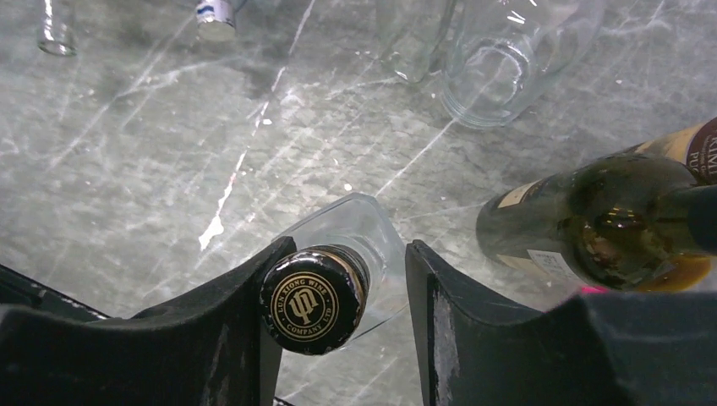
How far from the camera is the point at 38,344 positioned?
0.036 metres

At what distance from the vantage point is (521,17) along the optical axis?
0.237 m

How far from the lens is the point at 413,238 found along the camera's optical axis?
0.374 metres

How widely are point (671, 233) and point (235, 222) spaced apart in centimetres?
35.3

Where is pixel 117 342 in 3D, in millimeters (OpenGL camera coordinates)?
(-30, -17, -45)

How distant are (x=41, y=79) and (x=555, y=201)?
53.6cm

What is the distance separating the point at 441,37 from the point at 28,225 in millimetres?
494

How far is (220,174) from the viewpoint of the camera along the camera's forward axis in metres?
0.391

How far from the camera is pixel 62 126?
406 mm

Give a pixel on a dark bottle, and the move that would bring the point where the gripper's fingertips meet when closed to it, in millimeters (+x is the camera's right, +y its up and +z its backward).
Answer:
[593, 224], offset (119, 7, -31)

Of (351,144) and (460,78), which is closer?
(460,78)

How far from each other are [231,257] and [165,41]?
254 millimetres

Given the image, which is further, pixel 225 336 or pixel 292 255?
pixel 292 255

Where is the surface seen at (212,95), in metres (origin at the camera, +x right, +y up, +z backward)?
(-0.167, 0.116, -0.399)

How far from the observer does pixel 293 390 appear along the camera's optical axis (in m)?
0.366

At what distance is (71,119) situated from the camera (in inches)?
15.98

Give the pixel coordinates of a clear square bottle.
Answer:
[366,221]

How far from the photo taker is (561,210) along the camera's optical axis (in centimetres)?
20.1
